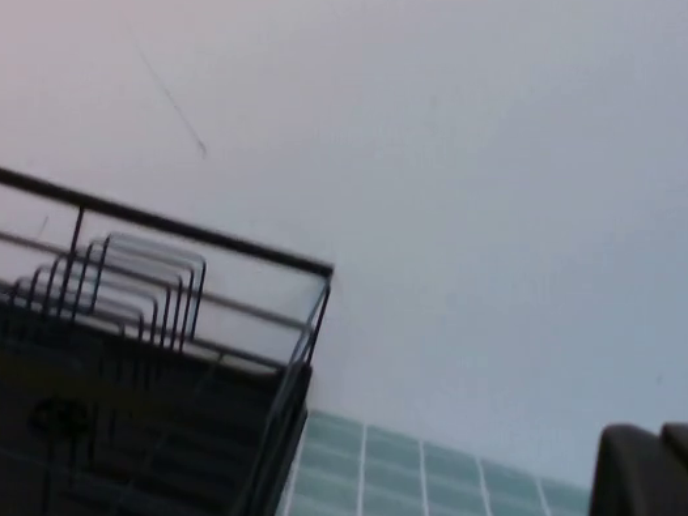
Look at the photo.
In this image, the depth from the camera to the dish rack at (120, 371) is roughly 51.2 centimeters.
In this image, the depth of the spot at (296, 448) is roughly 49.8 centimeters.
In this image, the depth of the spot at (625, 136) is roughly 48.2 centimeters.
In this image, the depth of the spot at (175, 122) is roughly 50.9 centimeters.
